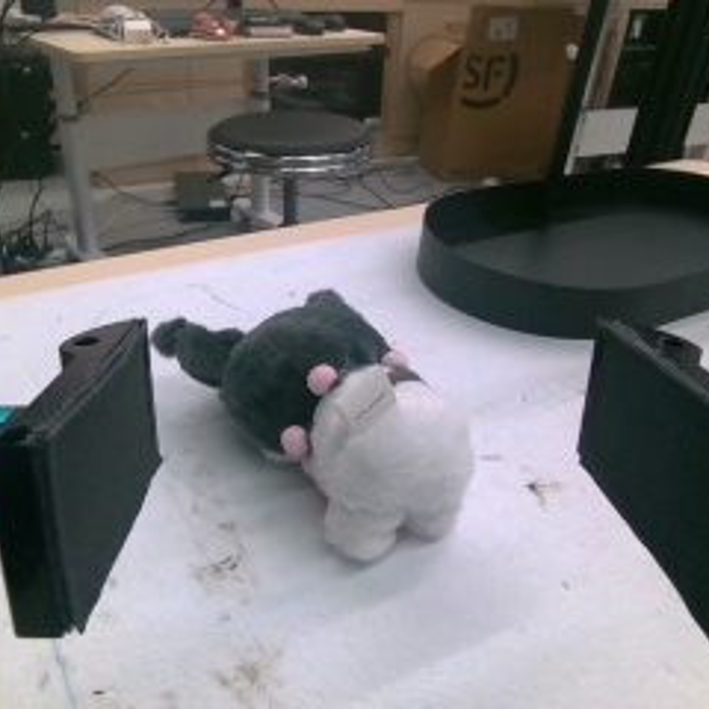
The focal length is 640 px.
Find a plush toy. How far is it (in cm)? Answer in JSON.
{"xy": [332, 406], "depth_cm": 20.1}
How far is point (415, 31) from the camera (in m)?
2.613
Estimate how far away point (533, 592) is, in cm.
20.3
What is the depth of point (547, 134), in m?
2.749
